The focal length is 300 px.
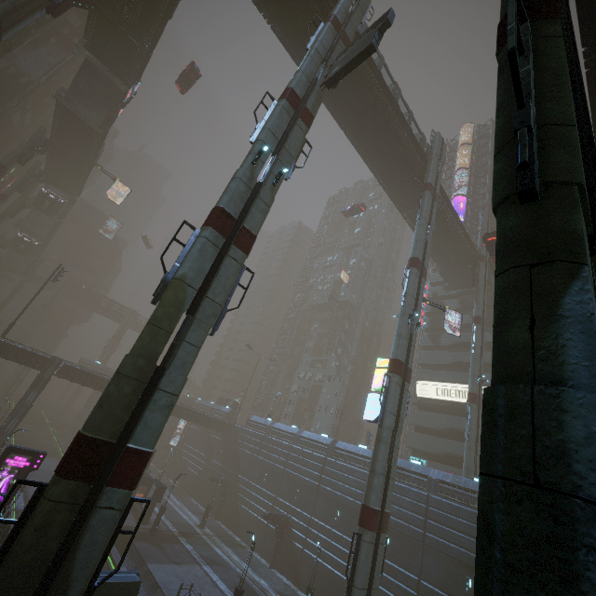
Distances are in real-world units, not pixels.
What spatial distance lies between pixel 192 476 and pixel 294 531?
24388mm

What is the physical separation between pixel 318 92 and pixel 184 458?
58631 millimetres

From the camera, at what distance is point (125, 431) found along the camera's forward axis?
8.99 m

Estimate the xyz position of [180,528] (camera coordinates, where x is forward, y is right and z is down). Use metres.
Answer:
(33.59, -13.28, 25.98)

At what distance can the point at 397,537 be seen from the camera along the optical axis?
86.3 feet

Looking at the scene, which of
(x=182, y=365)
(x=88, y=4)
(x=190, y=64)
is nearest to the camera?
(x=182, y=365)

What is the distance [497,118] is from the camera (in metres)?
4.01

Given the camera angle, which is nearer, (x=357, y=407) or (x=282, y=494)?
(x=282, y=494)

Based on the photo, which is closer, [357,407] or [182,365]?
[182,365]

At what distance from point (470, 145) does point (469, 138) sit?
8.33 m

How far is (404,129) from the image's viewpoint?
97.1 ft

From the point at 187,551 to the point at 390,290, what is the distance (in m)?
61.2

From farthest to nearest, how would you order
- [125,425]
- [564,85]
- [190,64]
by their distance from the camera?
1. [190,64]
2. [125,425]
3. [564,85]

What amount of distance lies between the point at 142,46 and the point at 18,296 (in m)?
80.5

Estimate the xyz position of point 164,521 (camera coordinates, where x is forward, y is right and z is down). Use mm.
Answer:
(33812, -15163, 25412)

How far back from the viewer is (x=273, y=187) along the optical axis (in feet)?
47.4

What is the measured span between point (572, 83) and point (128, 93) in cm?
4203

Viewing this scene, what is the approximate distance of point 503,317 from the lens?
2.62m

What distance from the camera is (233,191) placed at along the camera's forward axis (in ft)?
41.8

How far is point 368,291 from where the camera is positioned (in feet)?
220

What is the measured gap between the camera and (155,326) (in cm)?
1002

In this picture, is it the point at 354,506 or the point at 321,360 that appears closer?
the point at 354,506

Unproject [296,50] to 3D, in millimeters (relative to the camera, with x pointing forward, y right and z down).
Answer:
(26016, -122, -21585)
